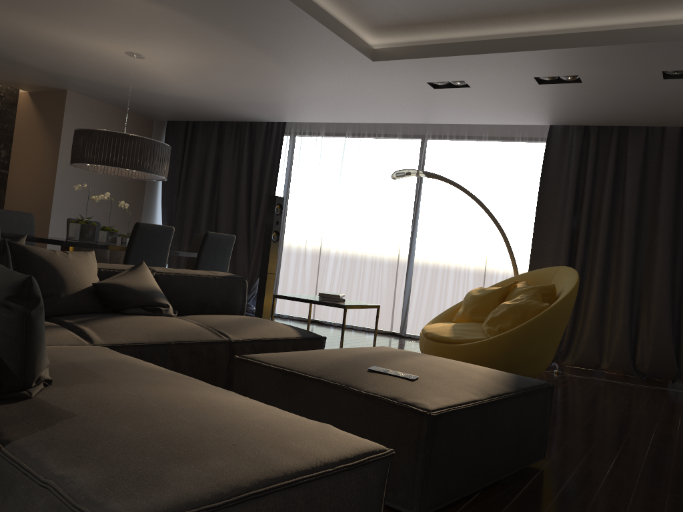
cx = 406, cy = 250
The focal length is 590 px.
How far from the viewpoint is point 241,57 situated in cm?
508

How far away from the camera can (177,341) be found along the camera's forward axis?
8.96 feet

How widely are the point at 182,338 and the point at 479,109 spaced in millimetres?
4002

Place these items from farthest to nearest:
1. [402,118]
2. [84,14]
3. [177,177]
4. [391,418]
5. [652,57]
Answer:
[177,177] > [402,118] > [84,14] > [652,57] > [391,418]

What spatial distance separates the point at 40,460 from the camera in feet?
3.77

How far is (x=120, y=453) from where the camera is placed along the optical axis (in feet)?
3.91

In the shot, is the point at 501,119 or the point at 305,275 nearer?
the point at 501,119

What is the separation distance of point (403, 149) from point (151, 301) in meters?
4.67

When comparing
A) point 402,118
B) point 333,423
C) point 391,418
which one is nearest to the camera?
point 391,418

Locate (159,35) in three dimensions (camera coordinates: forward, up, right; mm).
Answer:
(4784, 1750, -2012)

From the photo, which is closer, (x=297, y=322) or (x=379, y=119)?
(x=379, y=119)

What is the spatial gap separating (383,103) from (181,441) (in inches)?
203

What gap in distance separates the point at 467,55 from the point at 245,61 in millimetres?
2028

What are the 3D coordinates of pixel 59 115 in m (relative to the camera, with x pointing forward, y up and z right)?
(7.00, 1.61, -4.13)

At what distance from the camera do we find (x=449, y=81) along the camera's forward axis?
5.22m

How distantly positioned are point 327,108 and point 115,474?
18.9 feet

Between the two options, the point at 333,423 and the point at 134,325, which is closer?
the point at 333,423

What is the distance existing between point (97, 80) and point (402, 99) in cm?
340

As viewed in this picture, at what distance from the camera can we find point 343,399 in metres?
2.15

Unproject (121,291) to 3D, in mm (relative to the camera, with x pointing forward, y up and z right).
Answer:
(2991, -212, -1453)

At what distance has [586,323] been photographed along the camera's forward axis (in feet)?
19.9

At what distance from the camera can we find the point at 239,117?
7399 millimetres

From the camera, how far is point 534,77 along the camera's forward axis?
4.76 m
